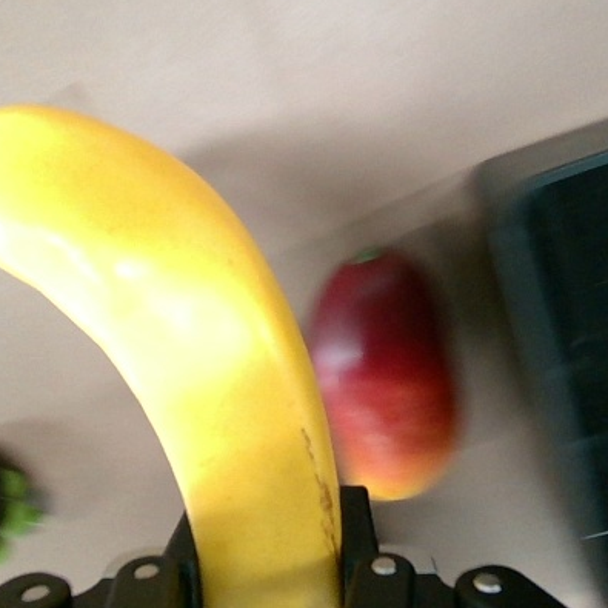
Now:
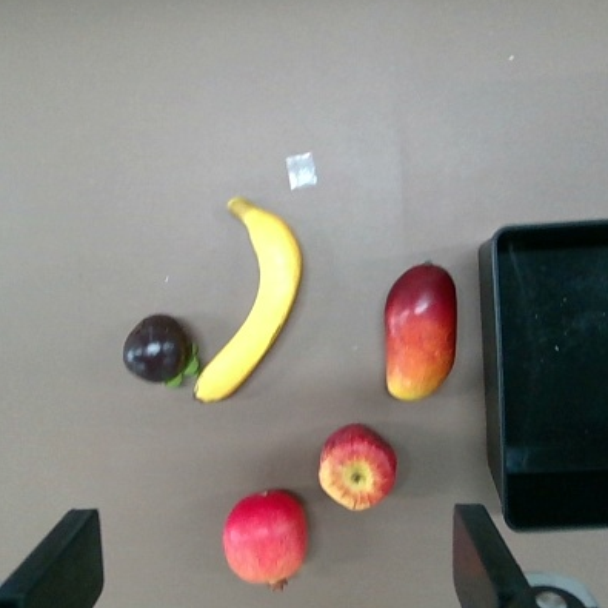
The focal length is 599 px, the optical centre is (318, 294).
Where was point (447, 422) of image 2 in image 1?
[475, 485]
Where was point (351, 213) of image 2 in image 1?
hidden
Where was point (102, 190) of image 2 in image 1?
out of view
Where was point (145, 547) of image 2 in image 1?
out of view
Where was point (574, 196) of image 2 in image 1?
out of view
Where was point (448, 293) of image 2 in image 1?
[423, 314]
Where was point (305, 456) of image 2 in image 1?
hidden
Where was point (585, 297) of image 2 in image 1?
out of view
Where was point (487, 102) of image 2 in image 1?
out of view
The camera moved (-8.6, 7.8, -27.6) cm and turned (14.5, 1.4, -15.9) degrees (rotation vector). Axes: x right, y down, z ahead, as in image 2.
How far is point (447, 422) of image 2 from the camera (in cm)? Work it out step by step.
Match in image 1: (475, 485)
Lens distortion: small
Corrected for the turn = (475, 485) rotated by (-14.5, -1.4, 15.9) degrees = (391, 708)
Shift in y = 708 - 422 = 286 px
Pixels from centre = 708 - 294 = 414 px
Depth = (focal length * move down - pixels from centre * move ahead) / shift = (599 * 7.8 - 414 * (-27.6)) / 286 = (4672.2 - (-11426.4)) / 286 = 16098.6 / 286 = 56.3 cm
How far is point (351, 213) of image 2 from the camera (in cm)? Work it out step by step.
Match in image 1: hidden, so can't triangulate
Estimated depth: about 55.5 cm
